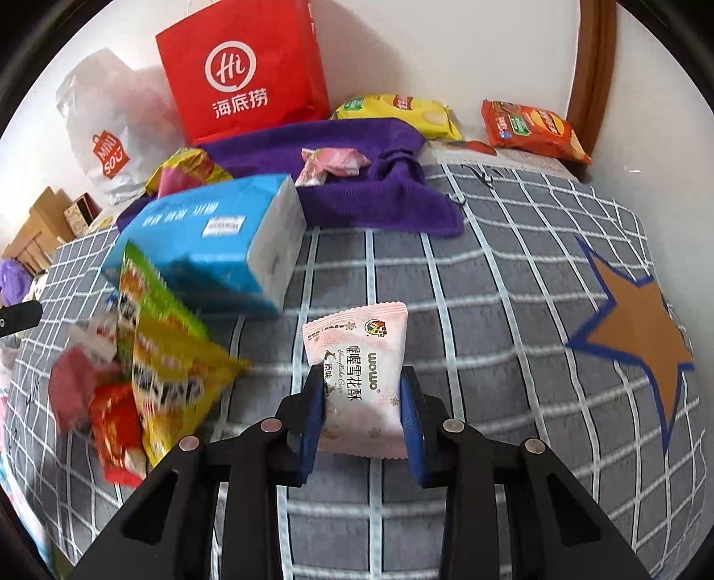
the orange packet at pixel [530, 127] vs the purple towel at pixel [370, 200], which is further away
orange packet
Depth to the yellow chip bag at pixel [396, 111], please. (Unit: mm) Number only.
318
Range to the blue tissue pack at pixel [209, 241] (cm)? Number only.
13
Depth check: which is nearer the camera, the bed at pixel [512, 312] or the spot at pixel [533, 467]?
spot at pixel [533, 467]
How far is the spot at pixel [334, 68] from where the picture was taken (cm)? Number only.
33
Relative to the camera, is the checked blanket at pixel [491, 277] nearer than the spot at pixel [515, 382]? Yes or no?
no
